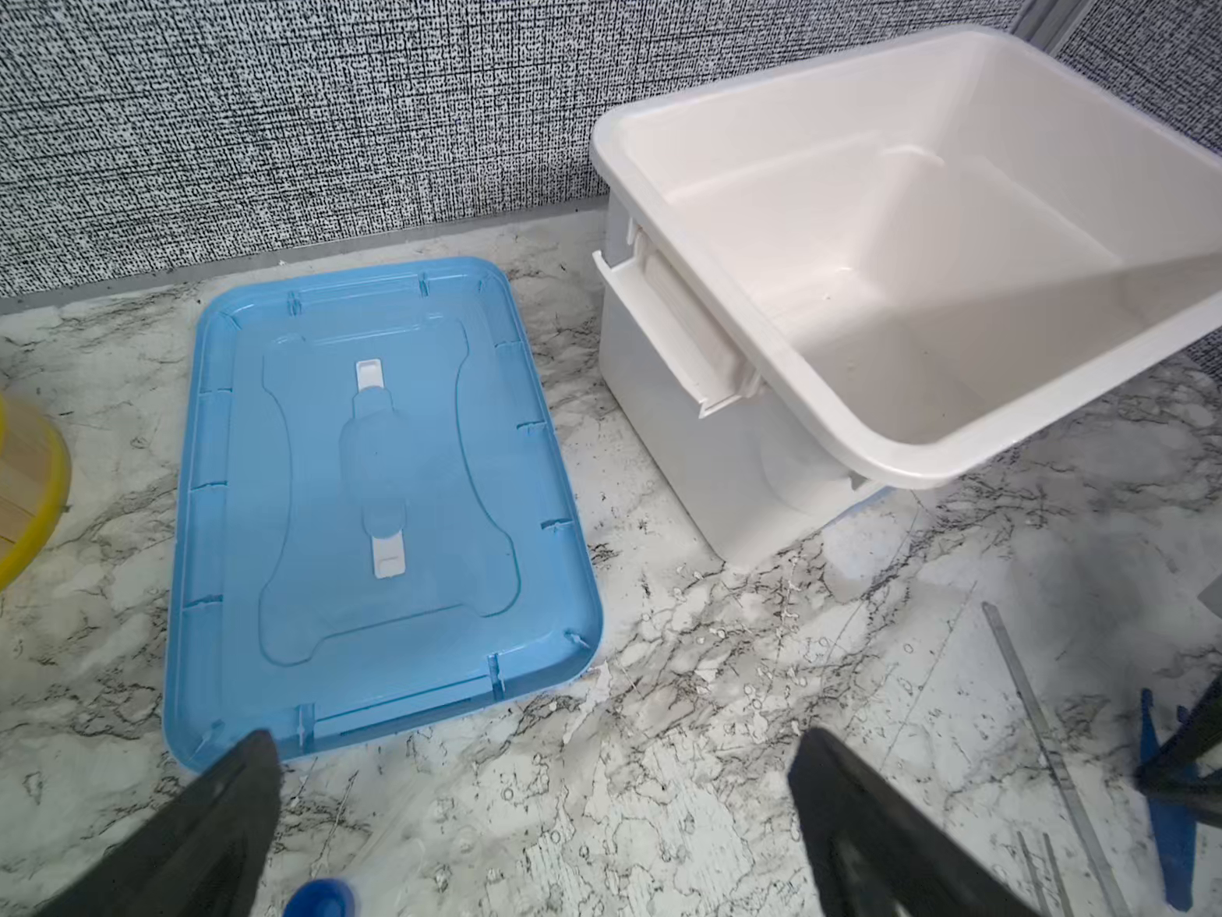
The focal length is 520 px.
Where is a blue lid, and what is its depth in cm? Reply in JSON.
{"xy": [383, 577], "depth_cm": 32.5}
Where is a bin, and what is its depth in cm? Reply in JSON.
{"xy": [913, 242], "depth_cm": 43.2}
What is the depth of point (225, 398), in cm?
38.0
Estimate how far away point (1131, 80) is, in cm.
50.6
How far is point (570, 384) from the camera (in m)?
0.410
